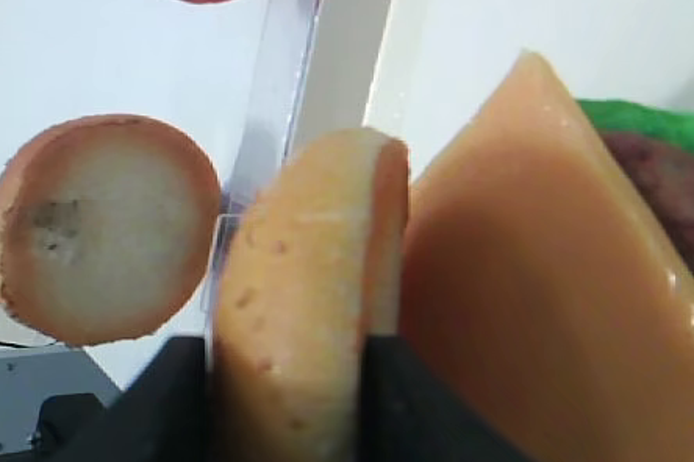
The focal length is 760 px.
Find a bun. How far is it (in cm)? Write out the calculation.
Pixel: (99, 225)
Opposite edges: (73, 343), (122, 116)
Apparent span = sqrt((122 - 73)^2 + (343 - 116)^2) = 232 px
Actual span: about 9.0 cm
Distance = focal length * actual span / apparent span = 760 * 9.0 / 232 = 29.5 cm
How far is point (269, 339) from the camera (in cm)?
10.5
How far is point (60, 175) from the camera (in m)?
0.28
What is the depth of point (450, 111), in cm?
24.5
